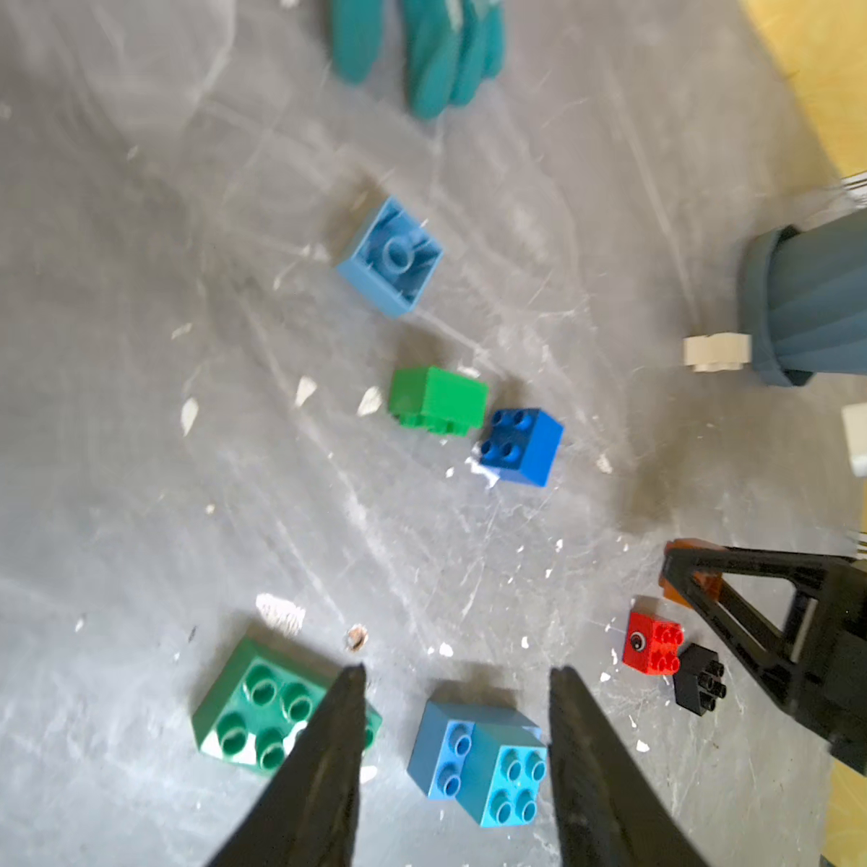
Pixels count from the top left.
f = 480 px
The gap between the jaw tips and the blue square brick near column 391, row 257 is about 16.3 cm.
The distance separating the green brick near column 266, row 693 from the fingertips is 10.8 cm.
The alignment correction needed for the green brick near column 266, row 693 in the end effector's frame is 6.5 cm to the left and 7.1 cm down.
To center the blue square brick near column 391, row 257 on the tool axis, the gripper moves 2.5 cm to the left and 5.3 cm up.
